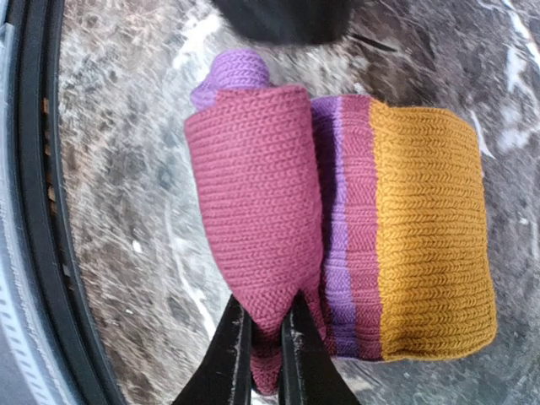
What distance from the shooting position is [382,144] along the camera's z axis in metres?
0.07

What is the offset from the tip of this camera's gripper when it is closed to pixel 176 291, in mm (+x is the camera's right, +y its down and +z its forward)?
(-36, 6, 31)

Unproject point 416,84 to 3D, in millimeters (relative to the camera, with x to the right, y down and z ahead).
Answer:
(53, -40, 83)

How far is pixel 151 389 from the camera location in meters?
0.12

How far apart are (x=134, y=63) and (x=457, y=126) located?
0.12 meters

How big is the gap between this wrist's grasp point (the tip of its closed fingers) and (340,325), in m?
0.03

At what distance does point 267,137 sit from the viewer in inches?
2.44

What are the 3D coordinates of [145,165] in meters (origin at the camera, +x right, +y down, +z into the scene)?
(-0.046, -0.015, 0.108)

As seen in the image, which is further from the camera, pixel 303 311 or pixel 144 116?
pixel 144 116

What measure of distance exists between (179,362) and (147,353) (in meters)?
0.02

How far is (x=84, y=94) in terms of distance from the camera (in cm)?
11.2

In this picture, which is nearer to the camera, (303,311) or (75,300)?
(303,311)

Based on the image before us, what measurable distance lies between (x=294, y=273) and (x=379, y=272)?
0.03 meters

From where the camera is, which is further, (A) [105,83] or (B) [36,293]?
(B) [36,293]

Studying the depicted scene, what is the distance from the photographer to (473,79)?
78 mm

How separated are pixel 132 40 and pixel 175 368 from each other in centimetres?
15.0

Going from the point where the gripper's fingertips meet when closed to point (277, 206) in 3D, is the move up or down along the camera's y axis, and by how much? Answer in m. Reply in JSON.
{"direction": "up", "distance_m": 0.029}

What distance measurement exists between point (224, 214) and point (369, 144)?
0.04 meters

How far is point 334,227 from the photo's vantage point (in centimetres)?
7.9

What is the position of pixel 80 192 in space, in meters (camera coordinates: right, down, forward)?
(-0.085, -0.005, 0.118)

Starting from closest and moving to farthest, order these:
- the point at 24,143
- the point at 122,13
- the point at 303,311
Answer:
the point at 303,311
the point at 122,13
the point at 24,143

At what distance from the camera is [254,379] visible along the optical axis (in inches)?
2.85

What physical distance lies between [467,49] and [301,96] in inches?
2.89

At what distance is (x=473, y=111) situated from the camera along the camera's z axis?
0.261 feet

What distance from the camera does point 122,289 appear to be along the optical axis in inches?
4.66

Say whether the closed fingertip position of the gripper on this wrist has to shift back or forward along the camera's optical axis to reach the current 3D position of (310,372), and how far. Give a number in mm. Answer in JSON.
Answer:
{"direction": "back", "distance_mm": 35}

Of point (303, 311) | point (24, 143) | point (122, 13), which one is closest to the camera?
point (303, 311)
